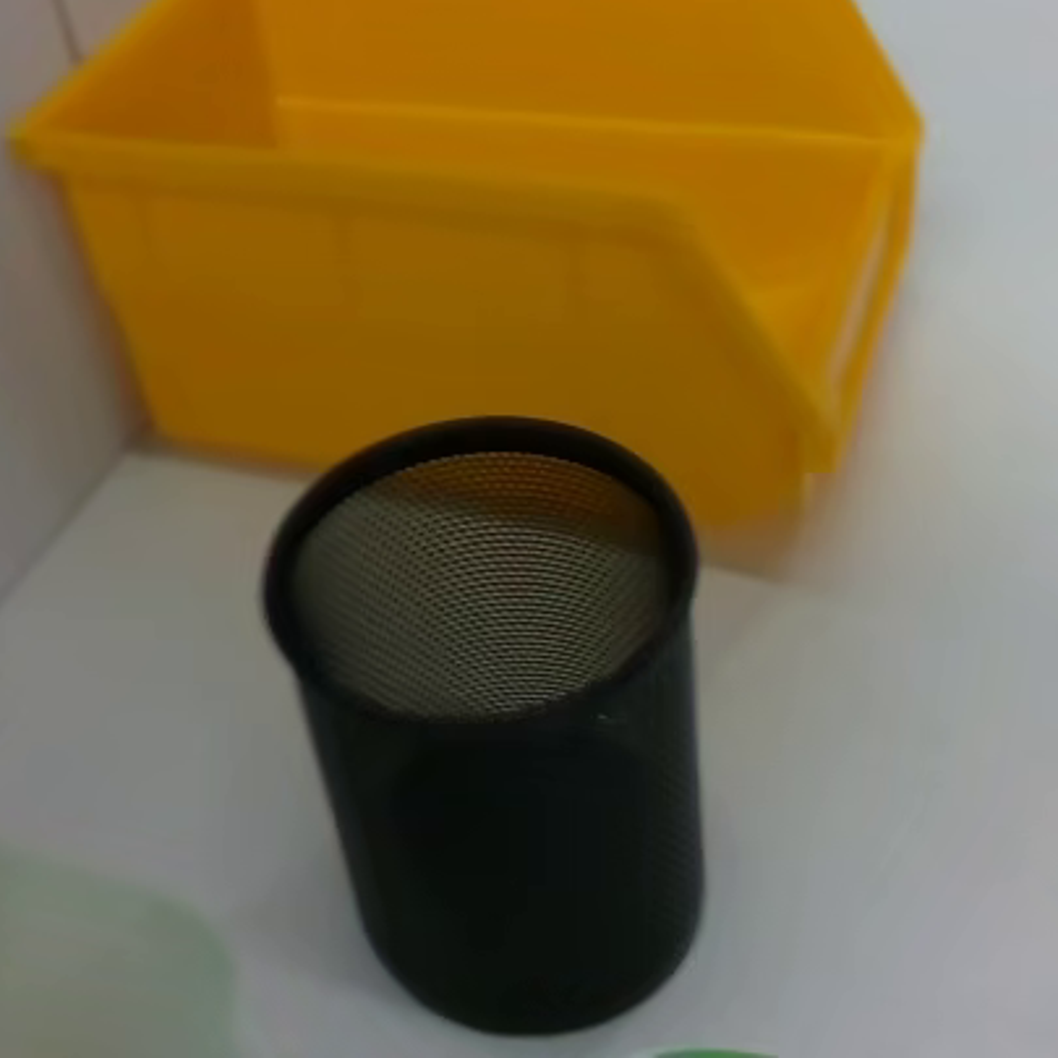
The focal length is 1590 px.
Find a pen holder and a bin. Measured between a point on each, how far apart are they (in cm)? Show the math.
Pen holder: pixel (489, 769), depth ≈ 28.0 cm
Bin: pixel (489, 197), depth ≈ 37.7 cm
Offset across the image ≈ 11.6 cm
Depth offset = 37.7 - 28.0 = 9.7 cm
Total distance = √(offset across the image² + depth offset²) = √(11.6² + 9.7²) = 15.1 cm
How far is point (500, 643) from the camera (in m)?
0.369
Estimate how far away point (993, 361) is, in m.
0.478
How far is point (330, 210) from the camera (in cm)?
40.3
